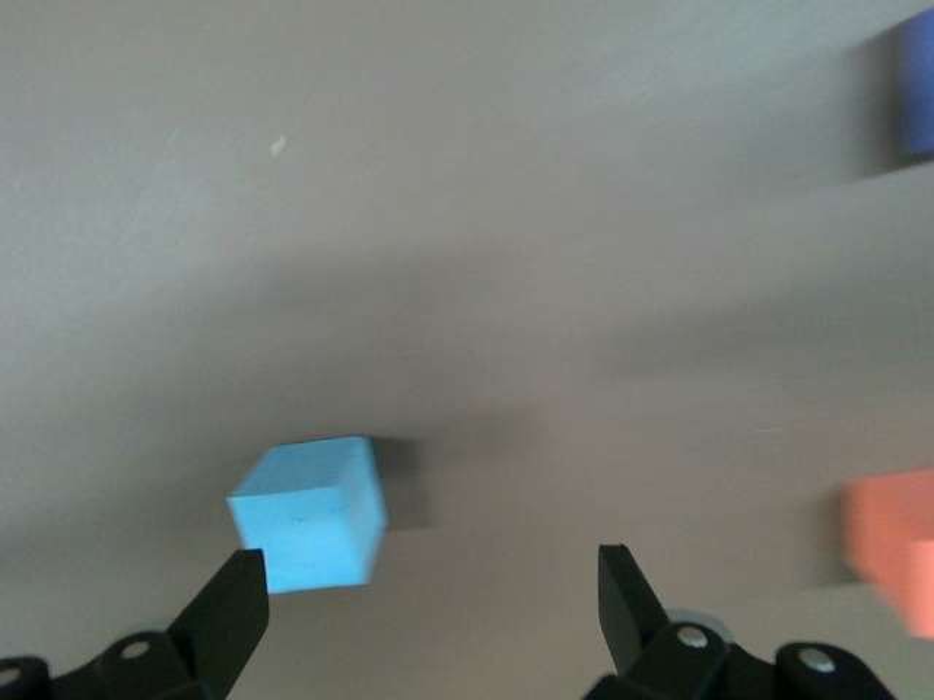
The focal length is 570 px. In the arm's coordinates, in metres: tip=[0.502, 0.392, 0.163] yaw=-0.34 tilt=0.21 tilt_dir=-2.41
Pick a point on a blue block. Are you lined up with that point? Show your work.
Blue block: pixel (307, 506)
Where the gripper would land: (477, 371)
Error right in the image ≈ -0.078 m
Error up in the image ≈ -0.046 m
Image right, in the arm's axes = (cos(yaw), sin(yaw)) = (cos(-0.34), sin(-0.34)) = (0.943, -0.333)
Image up, in the arm's axes = (-sin(yaw), cos(yaw)) = (0.333, 0.943)
Move = error right · image right + error up · image up = -0.078 · (0.943, -0.333) + (-0.046) · (0.333, 0.943) = (-0.089, -0.017) m
Goal = tip + move = (0.502, 0.392) + (-0.089, -0.017) = (0.413, 0.375) m
Length of the move = √((-0.089)² + (-0.017)²) = 0.091 m
Lined up (within 0.02 m)? 0.091 ≥ 0.02, so no
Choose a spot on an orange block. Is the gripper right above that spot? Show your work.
Orange block: pixel (890, 506)
Where the gripper would land: (477, 371)
Error right in the image ≈ 0.229 m
Error up in the image ≈ -0.068 m
Image right, in the arm's axes = (cos(yaw), sin(yaw)) = (cos(-0.34), sin(-0.34)) = (0.943, -0.333)
Image up, in the arm's axes = (-sin(yaw), cos(yaw)) = (0.333, 0.943)
Move = error right · image right + error up · image up = 0.229 · (0.943, -0.333) + (-0.068) · (0.333, 0.943) = (0.193, -0.140) m
Goal = tip + move = (0.502, 0.392) + (0.193, -0.140) = (0.695, 0.252) m
Length of the move = √(0.193² + (-0.140)²) = 0.238 m
Lined up (within 0.02 m)? 0.238 ≥ 0.02, so no
